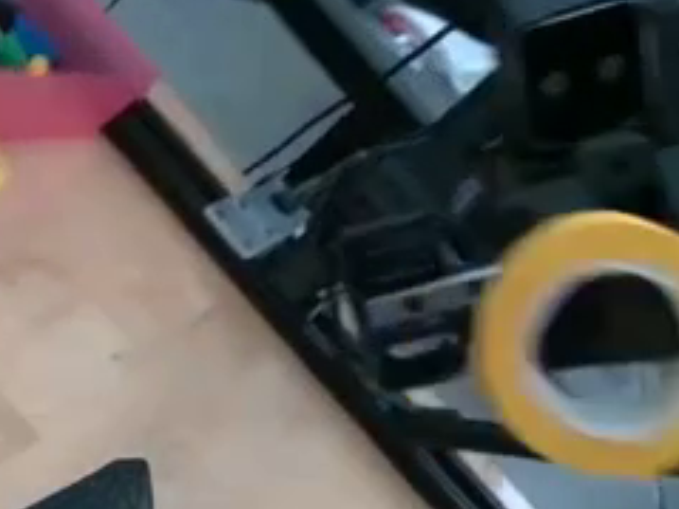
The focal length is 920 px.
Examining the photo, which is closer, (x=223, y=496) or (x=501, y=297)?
(x=501, y=297)

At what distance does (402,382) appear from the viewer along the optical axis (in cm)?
30.6

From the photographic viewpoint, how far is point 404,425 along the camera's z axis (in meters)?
0.703

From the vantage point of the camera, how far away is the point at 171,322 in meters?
0.593

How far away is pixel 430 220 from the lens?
304mm

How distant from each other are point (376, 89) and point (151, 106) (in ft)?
1.006

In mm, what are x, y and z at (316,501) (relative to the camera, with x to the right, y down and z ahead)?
(-14, 158, 577)

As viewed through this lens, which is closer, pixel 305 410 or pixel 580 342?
pixel 580 342

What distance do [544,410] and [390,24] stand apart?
902 mm

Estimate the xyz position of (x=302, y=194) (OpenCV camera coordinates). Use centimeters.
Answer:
(-3.2, -5.2, 83.2)

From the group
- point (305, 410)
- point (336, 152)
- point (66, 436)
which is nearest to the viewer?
point (66, 436)

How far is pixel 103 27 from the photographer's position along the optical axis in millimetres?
675

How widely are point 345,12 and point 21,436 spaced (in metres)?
0.676

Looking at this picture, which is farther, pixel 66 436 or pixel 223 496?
pixel 223 496

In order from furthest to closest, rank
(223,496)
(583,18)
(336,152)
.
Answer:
(336,152) → (223,496) → (583,18)

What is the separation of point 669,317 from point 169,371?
1.279 ft

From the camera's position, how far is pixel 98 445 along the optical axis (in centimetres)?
45.9

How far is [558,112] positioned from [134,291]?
0.355m

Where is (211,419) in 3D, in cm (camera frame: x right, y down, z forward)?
(-7.6, 9.9, 54.9)

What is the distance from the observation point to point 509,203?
27.5 centimetres

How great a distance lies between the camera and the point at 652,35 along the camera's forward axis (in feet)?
0.948

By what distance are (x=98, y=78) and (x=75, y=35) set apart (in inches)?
3.28

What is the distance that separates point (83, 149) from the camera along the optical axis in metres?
0.664
